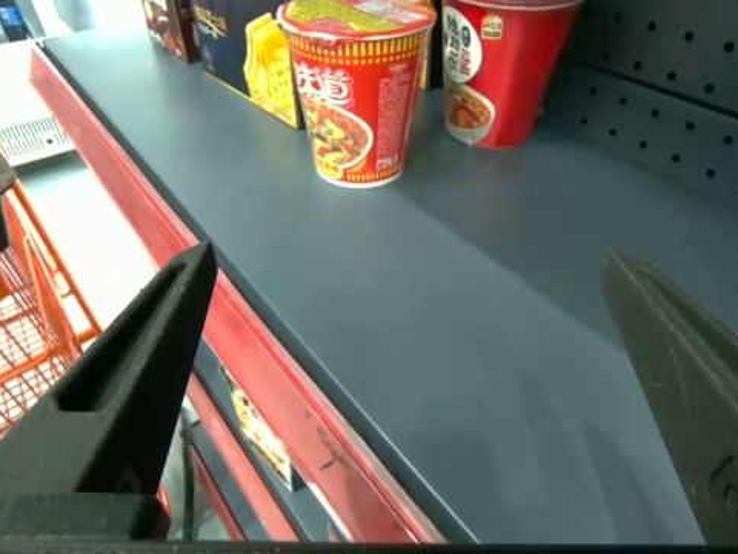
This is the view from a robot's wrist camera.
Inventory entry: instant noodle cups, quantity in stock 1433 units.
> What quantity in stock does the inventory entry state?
The entry states a quantity of 1433 units.
> Give me the range from the camera to pixel (354,71). A rough figure will do.
~33 cm
> Pixel (54,90) or pixel (454,193), which one's closer?
Pixel (454,193)
> Tell me how much more distant pixel (263,136) is than the smooth grey shelf located at (503,339). A rough figure will do.
~16 cm
> The smooth grey shelf located at (503,339) is how far from pixel (96,99)? A rough figure will do.
~44 cm
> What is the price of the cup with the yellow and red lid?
The price cannot be determined from this photo.
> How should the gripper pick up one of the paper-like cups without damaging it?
Grip its sides gently, keeping it upright.
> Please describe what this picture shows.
The picture shows two red instant noodle cups and some boxes on a dark grey shelf with a red front edge, with dark gripper fingers in the foreground and an orange shopping cart at the left.
